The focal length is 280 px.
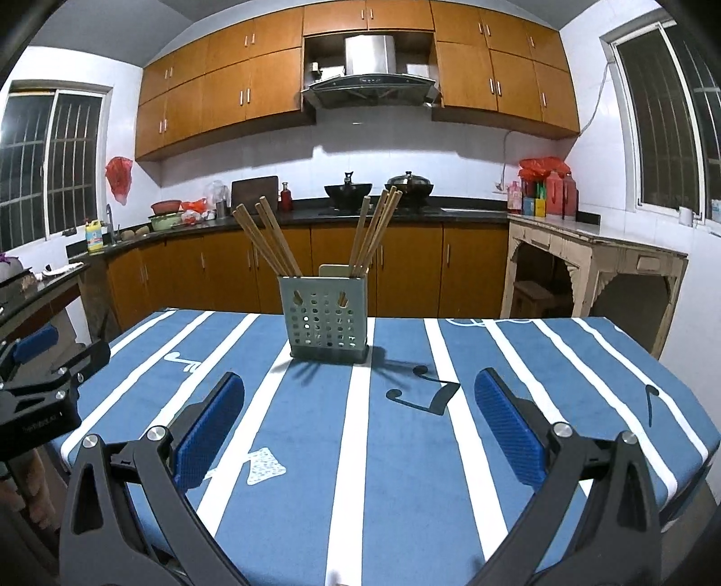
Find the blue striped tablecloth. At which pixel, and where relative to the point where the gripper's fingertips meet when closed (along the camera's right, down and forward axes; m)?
[397, 451], offset (0.040, 0.138, 0.139)

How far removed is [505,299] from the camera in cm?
150.9

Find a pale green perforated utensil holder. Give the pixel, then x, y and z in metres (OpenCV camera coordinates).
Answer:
[326, 318], at (-0.052, 0.039, 0.421)

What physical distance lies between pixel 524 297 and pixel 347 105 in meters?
1.771

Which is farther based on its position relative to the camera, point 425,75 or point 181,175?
point 181,175

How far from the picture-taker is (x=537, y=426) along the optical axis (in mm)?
67

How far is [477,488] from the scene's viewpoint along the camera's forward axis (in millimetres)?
207

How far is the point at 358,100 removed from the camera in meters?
1.650

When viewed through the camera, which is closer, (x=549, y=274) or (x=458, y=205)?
(x=549, y=274)

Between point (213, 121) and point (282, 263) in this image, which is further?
point (213, 121)

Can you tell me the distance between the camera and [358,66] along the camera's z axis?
141.5 centimetres

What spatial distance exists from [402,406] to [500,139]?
222.5 cm

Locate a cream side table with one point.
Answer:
[600, 257]

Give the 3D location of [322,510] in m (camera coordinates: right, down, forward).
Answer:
(-0.035, 0.202, 0.197)

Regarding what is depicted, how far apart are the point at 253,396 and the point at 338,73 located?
229.3 cm

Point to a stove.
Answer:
(342, 212)

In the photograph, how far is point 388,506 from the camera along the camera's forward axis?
0.201 metres

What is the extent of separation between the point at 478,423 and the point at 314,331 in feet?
0.908

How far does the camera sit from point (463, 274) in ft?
5.153

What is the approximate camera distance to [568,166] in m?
1.588

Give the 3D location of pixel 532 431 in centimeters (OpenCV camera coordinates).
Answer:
(5.3, 4.3, 6.5)
